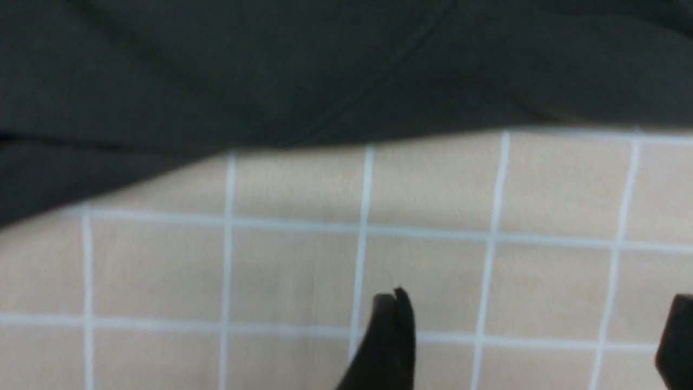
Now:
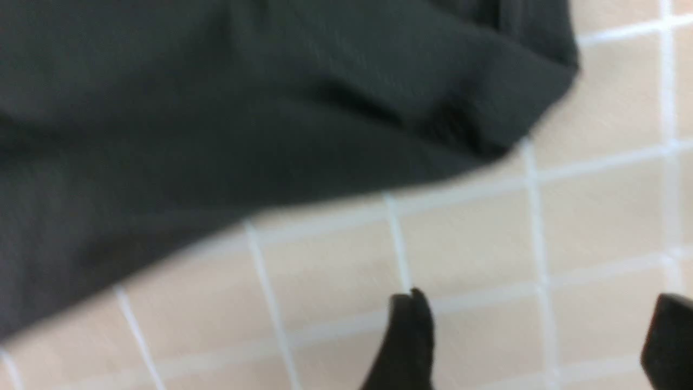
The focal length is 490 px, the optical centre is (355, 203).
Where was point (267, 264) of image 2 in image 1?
[451, 183]
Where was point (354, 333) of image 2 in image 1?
[506, 279]
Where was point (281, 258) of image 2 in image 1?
[466, 180]
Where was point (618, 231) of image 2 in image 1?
out of view
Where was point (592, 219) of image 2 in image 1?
out of view
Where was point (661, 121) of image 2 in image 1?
out of view
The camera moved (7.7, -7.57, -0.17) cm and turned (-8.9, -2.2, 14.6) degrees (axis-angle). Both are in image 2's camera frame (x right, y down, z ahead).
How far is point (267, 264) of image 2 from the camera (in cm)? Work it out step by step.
In image 1: (451, 183)
Lens distortion: small
With the camera's turn undone = (451, 183) rotated by (8.9, 2.2, -14.6) degrees = (455, 79)
Shift in x = 455 − 267 = 188 px
Pixels from centre = 455 − 355 = 100 px
Depth = (focal length × move right − pixels from centre × move ahead) / shift = (490 × 7.7 − 100 × (-0.17)) / 188 = (3773 − (-17)) / 188 = 3790 / 188 = 20.2 cm
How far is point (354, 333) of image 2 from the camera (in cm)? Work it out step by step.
In image 1: (506, 279)
Lens distortion: small
With the camera's turn undone = (506, 279) rotated by (8.9, 2.2, -14.6) degrees = (531, 161)
Shift in x = 531 − 354 = 177 px
Pixels from centre = 531 − 355 = 176 px
Depth = (focal length × move right − pixels from centre × move ahead) / shift = (490 × 7.7 − 176 × (-0.17)) / 177 = (3773 − (-29.92)) / 177 = 3802.92 / 177 = 21.5 cm
